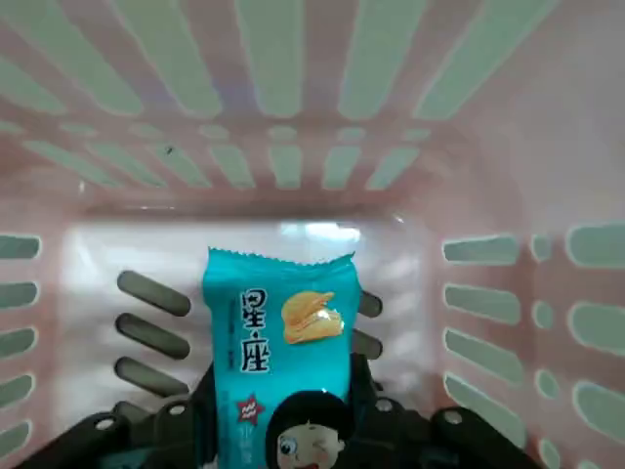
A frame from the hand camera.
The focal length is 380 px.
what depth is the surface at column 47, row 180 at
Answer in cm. 12.4 cm, roughly.
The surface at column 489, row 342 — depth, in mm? About 116 mm from the camera.
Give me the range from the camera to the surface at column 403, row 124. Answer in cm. The surface at column 403, row 124 sits about 8.7 cm away.
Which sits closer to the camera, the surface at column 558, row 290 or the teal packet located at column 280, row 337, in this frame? The surface at column 558, row 290 is the nearer one.
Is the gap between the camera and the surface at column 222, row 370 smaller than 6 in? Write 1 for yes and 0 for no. 1
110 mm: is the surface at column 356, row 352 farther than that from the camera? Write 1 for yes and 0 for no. 1
